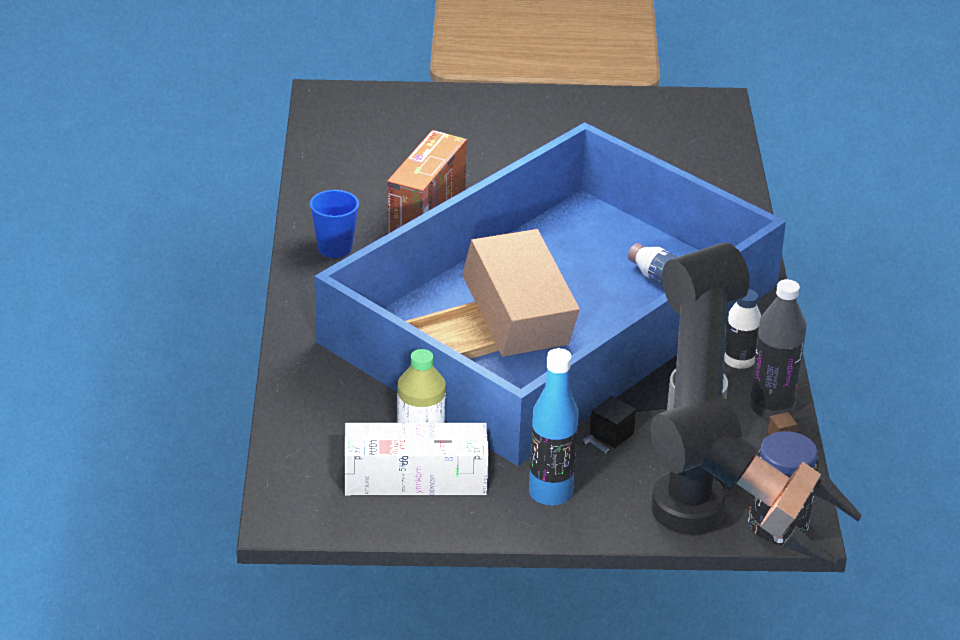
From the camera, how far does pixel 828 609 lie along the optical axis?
360.4 cm

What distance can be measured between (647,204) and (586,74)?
74.1 centimetres

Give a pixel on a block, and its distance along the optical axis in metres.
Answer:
[612, 422], 2.967 metres

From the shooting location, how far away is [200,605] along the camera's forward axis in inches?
140.54

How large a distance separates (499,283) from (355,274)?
0.21 meters

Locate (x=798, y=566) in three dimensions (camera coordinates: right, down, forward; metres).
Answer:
(0.420, 0.325, 2.833)

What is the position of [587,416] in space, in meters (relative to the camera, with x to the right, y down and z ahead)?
(0.152, 0.137, 3.040)

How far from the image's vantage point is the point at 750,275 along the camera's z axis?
323.1 cm

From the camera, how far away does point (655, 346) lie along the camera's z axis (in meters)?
3.10

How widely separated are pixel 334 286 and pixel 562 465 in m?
0.46

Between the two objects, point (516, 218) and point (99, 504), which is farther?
point (99, 504)

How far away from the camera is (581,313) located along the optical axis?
3.24 m

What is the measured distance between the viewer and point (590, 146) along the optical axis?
135.78 inches

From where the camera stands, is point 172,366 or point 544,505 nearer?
point 544,505

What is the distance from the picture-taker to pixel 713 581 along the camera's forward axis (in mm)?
3651

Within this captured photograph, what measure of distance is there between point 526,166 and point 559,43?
2.914 ft

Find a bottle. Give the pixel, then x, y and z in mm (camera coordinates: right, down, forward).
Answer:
[742, 332], at (379, 18, 3104)

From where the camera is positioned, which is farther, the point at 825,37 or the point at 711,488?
the point at 825,37

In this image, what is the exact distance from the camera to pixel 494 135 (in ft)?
11.95
